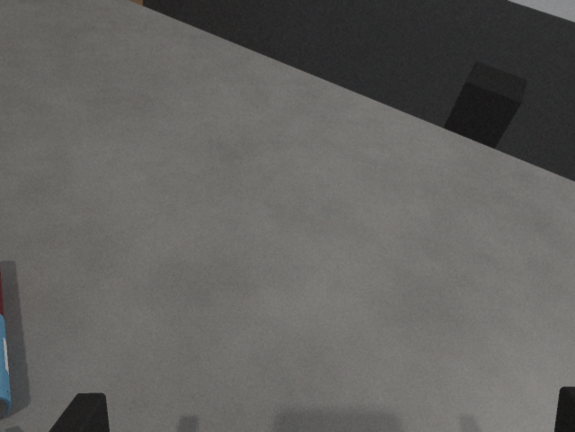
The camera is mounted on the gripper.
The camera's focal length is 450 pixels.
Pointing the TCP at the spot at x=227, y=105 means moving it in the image up.
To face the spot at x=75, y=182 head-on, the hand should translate 127 mm left and 32 mm up.
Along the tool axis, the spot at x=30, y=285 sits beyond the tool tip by 101 mm.
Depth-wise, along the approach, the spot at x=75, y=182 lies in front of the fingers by 163 mm.
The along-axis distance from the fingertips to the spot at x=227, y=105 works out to 267 mm.
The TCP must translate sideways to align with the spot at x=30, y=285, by 123 mm left.
